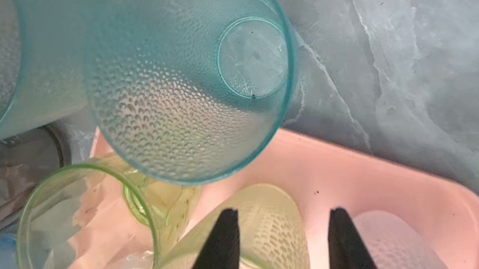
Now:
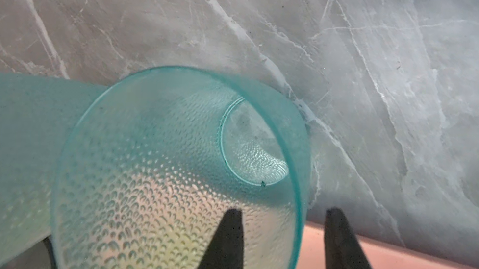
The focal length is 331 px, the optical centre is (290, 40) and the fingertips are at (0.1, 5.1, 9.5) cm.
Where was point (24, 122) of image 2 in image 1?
[54, 6]
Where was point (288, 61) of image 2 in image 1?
out of view
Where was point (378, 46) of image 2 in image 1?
out of view
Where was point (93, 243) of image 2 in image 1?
[116, 100]
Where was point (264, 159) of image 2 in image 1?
[255, 77]
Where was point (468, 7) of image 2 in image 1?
out of view
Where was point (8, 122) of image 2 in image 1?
[41, 2]
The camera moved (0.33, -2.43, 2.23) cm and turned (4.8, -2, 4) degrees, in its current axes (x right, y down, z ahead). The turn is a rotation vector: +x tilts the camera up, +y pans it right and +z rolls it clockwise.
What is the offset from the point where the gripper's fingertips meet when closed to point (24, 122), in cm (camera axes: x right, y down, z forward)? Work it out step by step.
Match in image 1: (54, 6)
Lens distortion: small, but non-square pixels can throw off triangulation
Depth by eye ≈ 12.6 cm
Right of the camera = (x − centre x) × depth / focal length = (24 − 290) × 12.6 / 331 = -10.1 cm
Down from the camera = (y − centre y) × depth / focal length = (122 − 40) × 12.6 / 331 = 3.1 cm
From the fingertips = (right, down, depth) − fingertips = (-10.1, 3.1, 12.6) − (0.1, 5.1, 9.5) = (-10.2, -2.0, 3.1) cm
Between the fingers? no
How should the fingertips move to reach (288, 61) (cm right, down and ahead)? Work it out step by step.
Match in image 1: out of view, so can't triangulate
Depth by eye ≈ 21.1 cm
Right of the camera = (x − centre x) × depth / focal length = (288 − 290) × 21.1 / 331 = -0.1 cm
Down from the camera = (y − centre y) × depth / focal length = (61 − 40) × 21.1 / 331 = 1.3 cm
From the fingertips = (right, down, depth) − fingertips = (-0.1, 1.3, 21.1) − (0.1, 5.1, 9.5) = (-0.2, -3.8, 11.6) cm
Between the fingers? no
